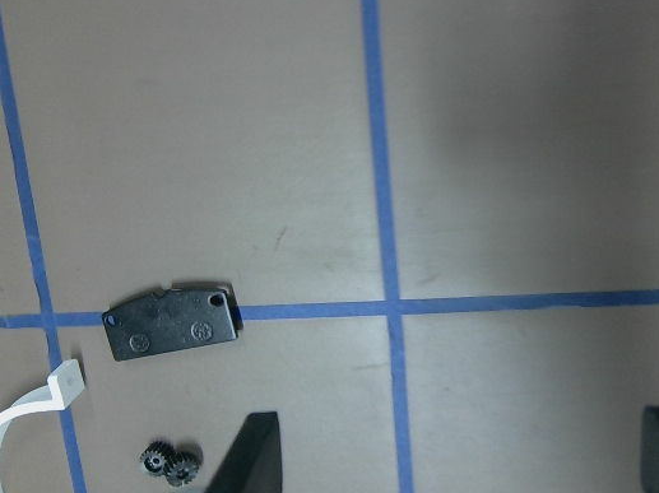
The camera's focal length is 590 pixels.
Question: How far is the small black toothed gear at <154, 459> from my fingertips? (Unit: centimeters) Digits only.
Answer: 34.3

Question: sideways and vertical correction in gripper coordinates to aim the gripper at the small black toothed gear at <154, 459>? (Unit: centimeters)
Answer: 19.6 left and 14.7 down

